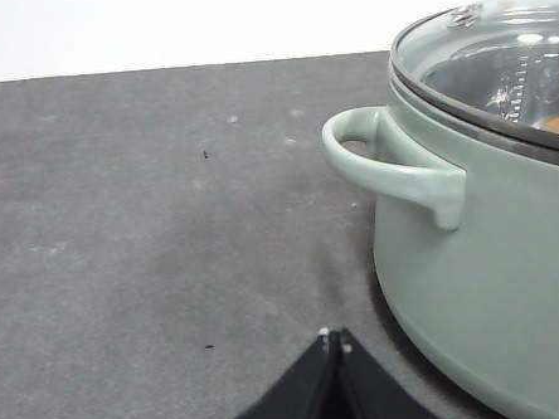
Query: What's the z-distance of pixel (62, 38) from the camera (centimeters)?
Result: Pixel (62, 38) sits about 74.2 cm away.
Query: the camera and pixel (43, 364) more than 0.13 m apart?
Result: Yep
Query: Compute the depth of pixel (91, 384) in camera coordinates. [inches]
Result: Estimated at 11.3 in.
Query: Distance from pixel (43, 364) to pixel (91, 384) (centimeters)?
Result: I'd say 3.3 cm.
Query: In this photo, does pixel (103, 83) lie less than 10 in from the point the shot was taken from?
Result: Nope
